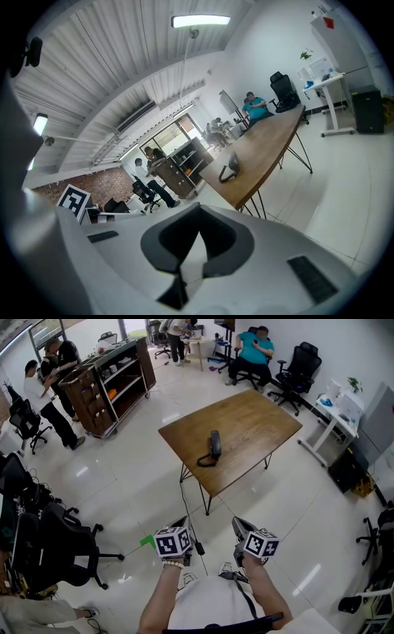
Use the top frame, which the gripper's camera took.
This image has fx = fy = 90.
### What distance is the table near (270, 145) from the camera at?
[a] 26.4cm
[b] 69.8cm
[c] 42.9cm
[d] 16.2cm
c

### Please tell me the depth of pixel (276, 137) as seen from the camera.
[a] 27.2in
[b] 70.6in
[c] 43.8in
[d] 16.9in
d

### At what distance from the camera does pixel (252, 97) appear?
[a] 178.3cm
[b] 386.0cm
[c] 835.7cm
a

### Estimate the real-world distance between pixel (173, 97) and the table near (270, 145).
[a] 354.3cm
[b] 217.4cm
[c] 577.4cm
a

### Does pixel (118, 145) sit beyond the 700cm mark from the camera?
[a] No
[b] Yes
a

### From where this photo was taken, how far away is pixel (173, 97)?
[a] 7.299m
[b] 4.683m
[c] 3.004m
c

